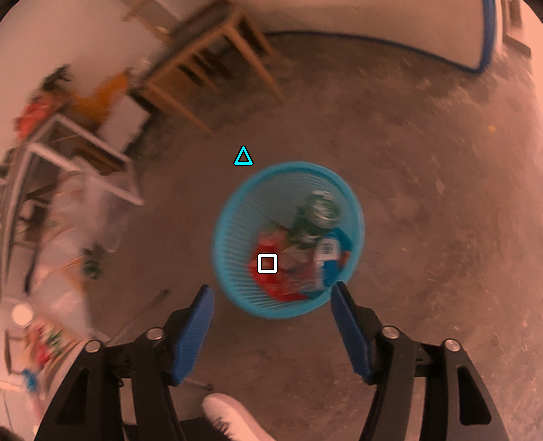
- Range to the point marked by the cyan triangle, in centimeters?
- Around 75.3 cm
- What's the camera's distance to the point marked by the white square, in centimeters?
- Around 43.0 cm
